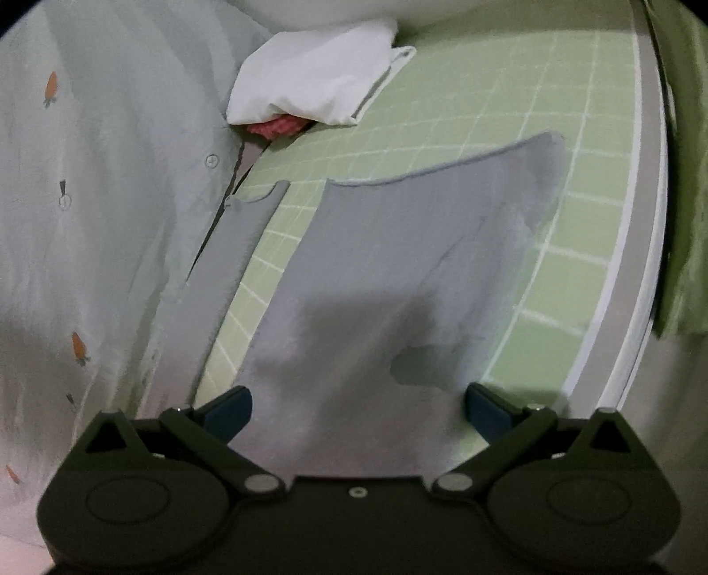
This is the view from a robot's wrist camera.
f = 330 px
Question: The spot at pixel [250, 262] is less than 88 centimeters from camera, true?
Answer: Yes

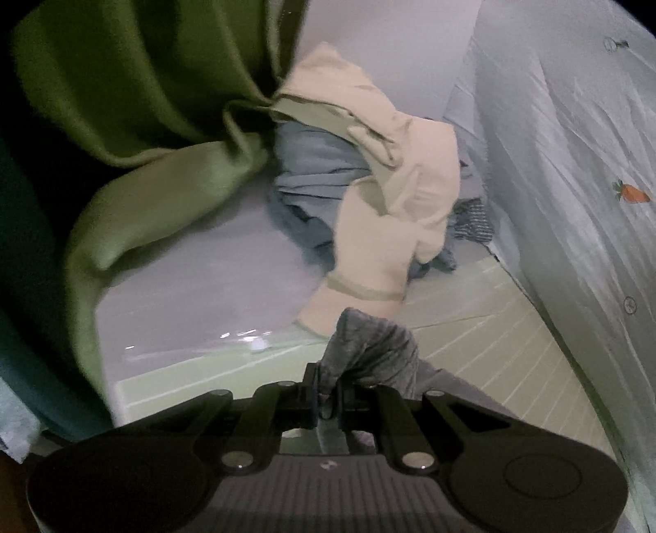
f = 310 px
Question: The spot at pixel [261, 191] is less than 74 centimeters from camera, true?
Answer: Yes

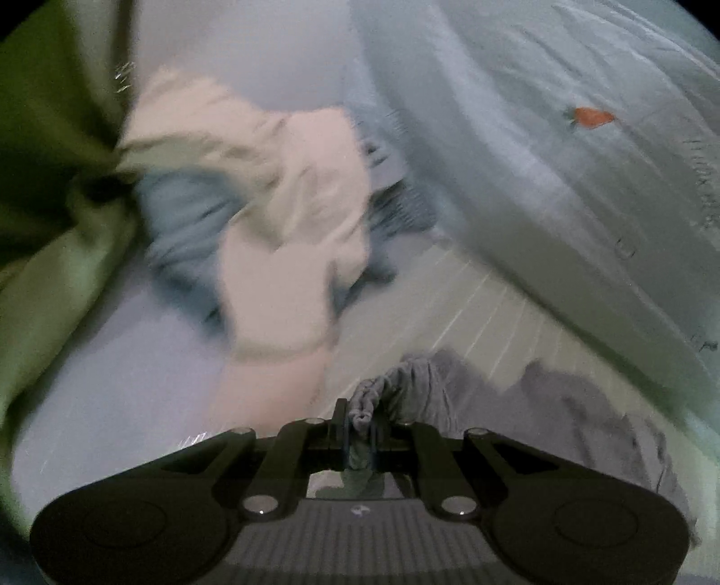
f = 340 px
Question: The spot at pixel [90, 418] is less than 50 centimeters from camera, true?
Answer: Yes

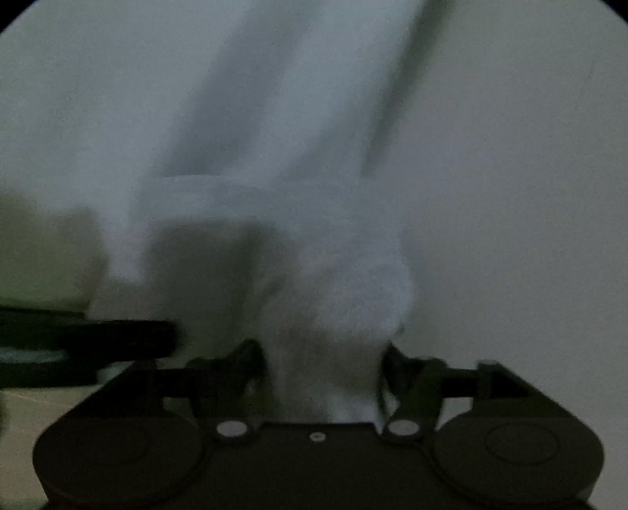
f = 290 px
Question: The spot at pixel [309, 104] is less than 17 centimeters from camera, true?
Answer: No

